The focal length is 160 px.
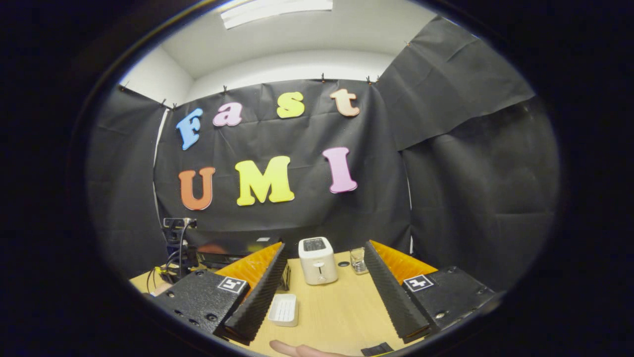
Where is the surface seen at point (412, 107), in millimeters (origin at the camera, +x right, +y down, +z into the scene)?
(524, -475, 686)

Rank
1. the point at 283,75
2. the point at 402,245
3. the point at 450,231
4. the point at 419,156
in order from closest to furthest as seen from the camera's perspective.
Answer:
the point at 450,231, the point at 419,156, the point at 402,245, the point at 283,75

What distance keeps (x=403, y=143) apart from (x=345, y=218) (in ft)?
2.038

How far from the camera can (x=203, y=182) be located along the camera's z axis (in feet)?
2.668

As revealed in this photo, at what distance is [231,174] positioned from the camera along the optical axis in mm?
874

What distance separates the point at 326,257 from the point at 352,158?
64.8 cm

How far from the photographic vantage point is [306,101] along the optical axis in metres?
0.980

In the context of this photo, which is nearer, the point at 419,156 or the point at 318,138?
the point at 419,156

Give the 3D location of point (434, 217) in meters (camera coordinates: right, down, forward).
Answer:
(0.586, 0.207, 0.636)

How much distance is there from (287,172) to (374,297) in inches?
32.33

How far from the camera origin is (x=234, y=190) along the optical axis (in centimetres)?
86.9

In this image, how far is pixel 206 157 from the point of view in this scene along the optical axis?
0.831 metres

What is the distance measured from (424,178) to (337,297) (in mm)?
747

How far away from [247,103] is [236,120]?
0.179m

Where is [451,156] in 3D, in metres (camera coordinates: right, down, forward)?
(0.578, -0.125, 0.508)

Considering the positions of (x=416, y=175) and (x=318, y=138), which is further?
(x=318, y=138)

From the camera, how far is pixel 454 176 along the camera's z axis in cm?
50.6

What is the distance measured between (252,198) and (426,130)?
1047 mm

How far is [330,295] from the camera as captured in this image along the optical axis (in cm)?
39.7

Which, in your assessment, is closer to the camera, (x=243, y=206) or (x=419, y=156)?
(x=419, y=156)

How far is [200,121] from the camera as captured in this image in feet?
2.651

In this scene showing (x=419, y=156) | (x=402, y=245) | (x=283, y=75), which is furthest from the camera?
(x=283, y=75)

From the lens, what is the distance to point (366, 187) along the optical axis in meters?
0.927
